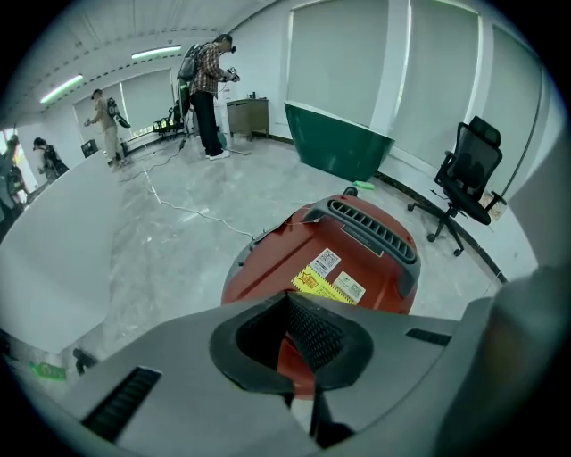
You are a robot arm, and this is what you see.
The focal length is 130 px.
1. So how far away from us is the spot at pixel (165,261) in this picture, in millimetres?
526 millimetres or so.
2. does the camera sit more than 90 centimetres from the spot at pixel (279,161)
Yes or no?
Yes
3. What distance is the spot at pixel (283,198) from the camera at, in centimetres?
It's 98.2 centimetres away.
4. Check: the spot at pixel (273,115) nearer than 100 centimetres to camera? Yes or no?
No
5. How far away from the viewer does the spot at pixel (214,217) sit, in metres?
The spot at pixel (214,217) sits about 0.779 metres away.
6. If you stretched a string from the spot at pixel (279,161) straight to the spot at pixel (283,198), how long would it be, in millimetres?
Looks like 832 millimetres.
